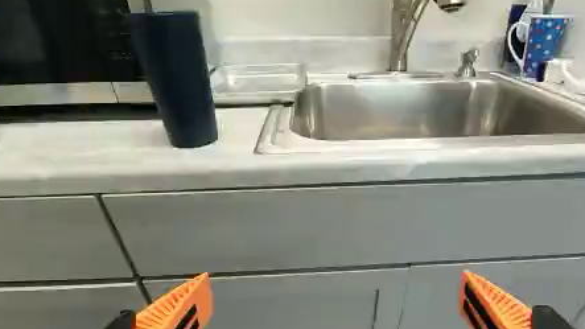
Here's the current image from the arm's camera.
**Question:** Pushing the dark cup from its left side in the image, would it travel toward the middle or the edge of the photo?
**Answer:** the middle

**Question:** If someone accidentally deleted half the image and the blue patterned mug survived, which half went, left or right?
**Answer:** left

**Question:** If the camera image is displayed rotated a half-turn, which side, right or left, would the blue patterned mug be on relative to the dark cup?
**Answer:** left

